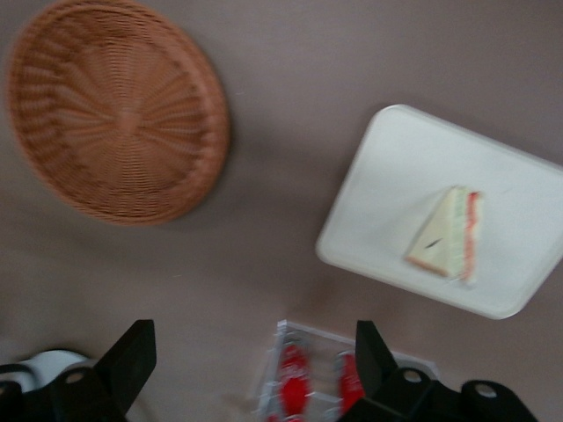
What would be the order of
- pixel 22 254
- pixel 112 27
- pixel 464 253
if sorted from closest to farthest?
pixel 112 27 < pixel 464 253 < pixel 22 254

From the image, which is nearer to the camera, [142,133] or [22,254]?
[142,133]

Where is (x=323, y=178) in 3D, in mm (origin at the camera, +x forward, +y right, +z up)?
(522, 60, 56)

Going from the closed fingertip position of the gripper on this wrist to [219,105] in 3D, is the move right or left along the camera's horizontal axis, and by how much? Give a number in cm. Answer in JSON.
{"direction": "left", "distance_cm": 7.1}

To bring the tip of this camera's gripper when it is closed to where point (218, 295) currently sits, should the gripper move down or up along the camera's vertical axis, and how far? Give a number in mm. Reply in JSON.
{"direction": "down", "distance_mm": 91}

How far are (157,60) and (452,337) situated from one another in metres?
0.669

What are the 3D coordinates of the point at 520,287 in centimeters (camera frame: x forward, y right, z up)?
(58.0, 40.5, -12.4)

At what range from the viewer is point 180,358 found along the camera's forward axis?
0.670 m

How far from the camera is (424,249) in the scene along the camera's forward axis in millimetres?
549

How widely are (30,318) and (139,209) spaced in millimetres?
361

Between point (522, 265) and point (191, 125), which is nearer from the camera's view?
point (191, 125)

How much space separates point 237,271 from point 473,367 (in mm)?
488

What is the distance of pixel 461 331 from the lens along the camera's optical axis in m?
0.620

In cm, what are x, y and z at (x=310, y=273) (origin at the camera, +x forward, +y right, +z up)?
(58.6, 4.6, -10.0)

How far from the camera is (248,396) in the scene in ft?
2.309

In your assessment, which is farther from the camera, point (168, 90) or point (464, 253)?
point (464, 253)

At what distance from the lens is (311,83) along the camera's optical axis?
0.471m

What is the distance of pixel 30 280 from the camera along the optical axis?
61.4 centimetres

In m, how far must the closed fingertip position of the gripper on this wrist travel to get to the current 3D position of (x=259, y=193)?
0.381

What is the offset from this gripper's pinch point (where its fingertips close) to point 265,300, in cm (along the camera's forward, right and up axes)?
(44.7, -2.1, -9.9)

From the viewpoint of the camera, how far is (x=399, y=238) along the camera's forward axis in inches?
21.74

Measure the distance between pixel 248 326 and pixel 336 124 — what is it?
1.291ft

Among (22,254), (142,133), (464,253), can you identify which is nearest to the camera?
(142,133)

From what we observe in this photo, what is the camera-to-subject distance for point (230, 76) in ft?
1.543

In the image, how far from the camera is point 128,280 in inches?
23.85

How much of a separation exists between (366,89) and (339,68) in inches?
1.83

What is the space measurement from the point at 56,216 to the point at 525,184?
2.445 ft
